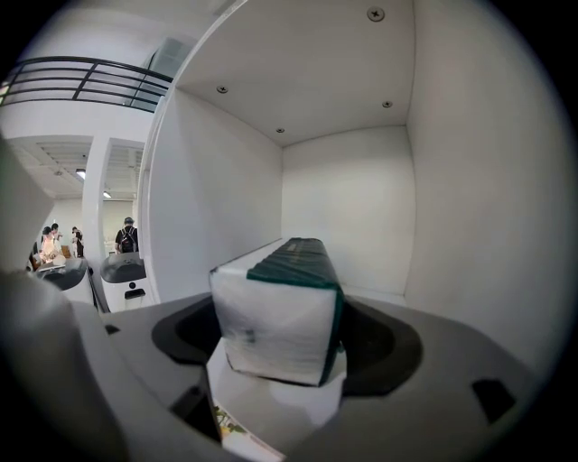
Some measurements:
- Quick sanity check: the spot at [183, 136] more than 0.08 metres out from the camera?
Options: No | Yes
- Yes
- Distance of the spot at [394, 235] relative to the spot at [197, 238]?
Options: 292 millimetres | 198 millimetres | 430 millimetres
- 292 millimetres
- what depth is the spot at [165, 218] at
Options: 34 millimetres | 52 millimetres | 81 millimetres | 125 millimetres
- 125 millimetres
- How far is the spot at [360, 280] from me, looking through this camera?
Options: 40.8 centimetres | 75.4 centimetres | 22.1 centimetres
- 22.1 centimetres
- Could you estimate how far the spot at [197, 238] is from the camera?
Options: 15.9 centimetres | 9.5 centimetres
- 15.9 centimetres
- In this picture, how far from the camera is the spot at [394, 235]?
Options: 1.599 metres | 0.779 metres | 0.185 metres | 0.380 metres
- 0.185 metres
